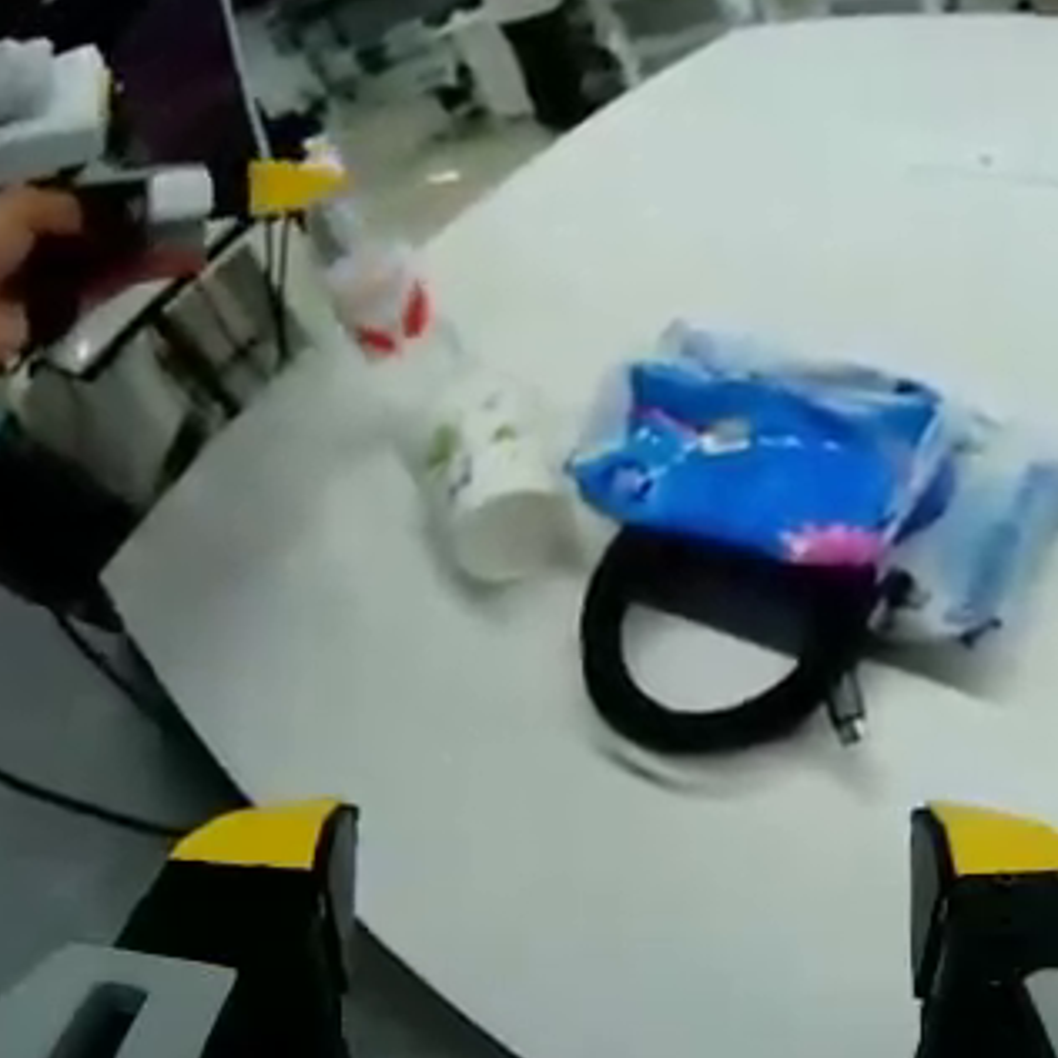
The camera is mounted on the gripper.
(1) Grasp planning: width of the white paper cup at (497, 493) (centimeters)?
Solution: Approximately 5.5 centimeters
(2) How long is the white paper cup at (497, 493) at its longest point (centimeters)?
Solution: Approximately 9.3 centimeters
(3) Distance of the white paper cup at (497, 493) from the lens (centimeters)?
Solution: Approximately 28.7 centimeters
